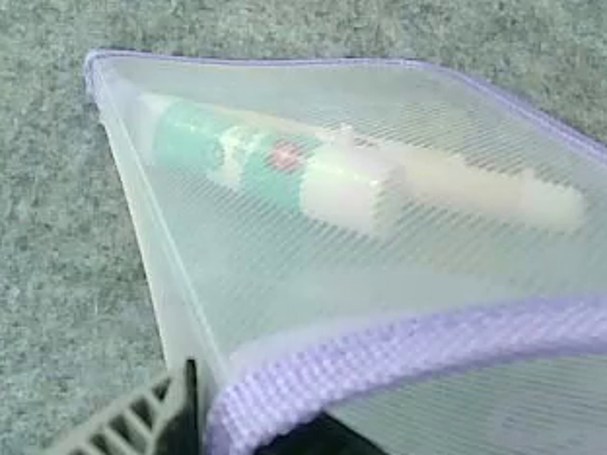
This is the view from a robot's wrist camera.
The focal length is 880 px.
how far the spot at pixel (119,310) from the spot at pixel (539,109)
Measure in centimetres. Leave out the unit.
16.8
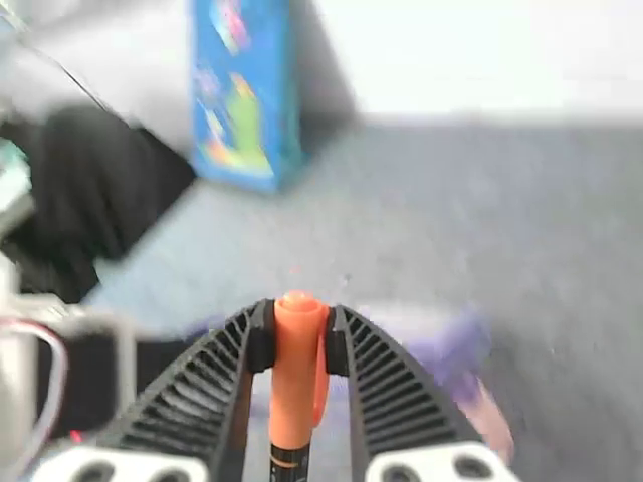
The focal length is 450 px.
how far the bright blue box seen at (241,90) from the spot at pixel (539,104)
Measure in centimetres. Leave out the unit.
36.7
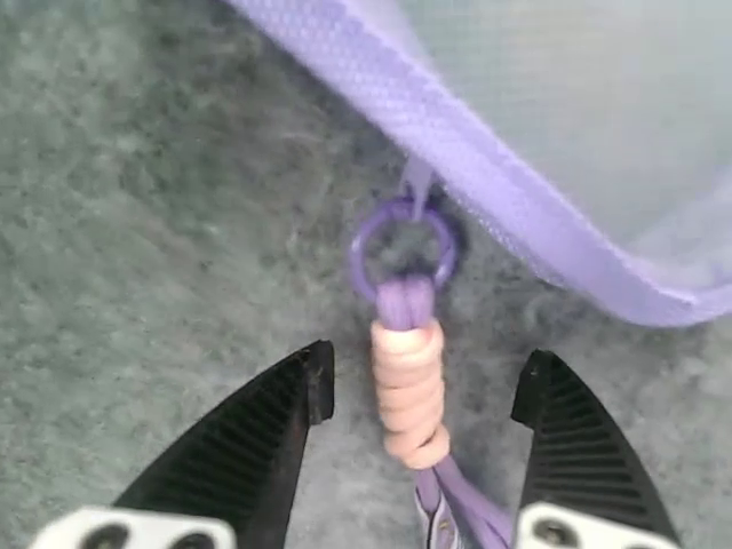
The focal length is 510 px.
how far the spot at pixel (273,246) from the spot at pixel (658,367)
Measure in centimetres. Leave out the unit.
9.9
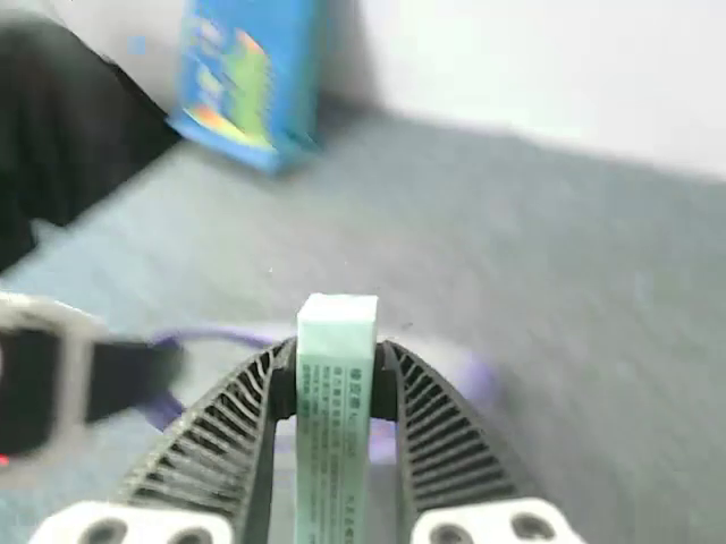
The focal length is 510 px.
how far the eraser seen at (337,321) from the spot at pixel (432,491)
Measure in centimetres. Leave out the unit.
4.6
